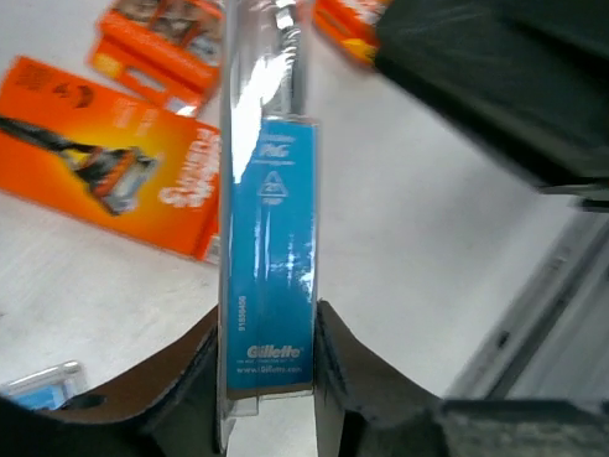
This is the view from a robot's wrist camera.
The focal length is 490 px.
How far off is the pack at (270, 234) from whoever took this picture? 11.0 cm
The surface at (505, 104) nearer to the lens than the surface at (343, 276)? Write 1 for yes and 0 for no. 1
Compute the norm of the vector from the surface at (214, 332) to the pack at (270, 234). 2.5 cm
Is the surface at (405, 133) farther from the camera than the surface at (526, 118), or is it the other way around? the surface at (405, 133)
Is it the surface at (50, 240) or the surface at (214, 332) that's farther from the camera? the surface at (50, 240)
Distance of the surface at (425, 268) from the lens? 39.2 cm
